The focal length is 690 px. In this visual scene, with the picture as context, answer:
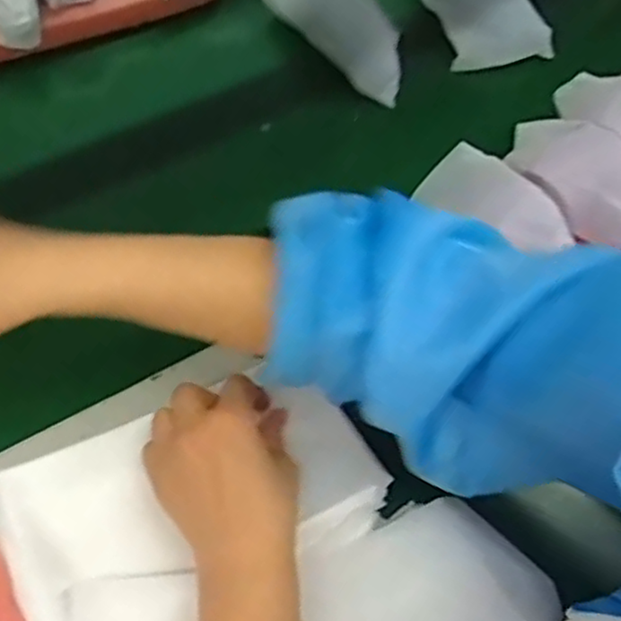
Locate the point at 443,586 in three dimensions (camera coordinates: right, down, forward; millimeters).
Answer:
(76, 168, 433)

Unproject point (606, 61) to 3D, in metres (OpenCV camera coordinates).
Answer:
(0.454, -0.395, 1.243)

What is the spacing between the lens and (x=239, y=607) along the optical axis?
35.7 centimetres

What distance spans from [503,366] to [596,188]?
0.834ft

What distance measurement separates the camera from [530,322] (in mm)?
330

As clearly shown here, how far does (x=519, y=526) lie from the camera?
57.4cm

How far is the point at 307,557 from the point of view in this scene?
437 millimetres

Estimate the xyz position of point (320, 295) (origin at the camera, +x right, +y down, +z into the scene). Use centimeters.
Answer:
(0.2, -0.7, 35.5)

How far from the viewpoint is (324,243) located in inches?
13.75

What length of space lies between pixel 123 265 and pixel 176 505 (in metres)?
0.139

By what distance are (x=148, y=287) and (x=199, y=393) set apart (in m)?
0.105

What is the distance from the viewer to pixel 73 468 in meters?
0.421

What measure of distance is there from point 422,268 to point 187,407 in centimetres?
16.7

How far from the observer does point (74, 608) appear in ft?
1.214

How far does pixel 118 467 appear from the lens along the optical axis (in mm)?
429

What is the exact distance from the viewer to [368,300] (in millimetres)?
353
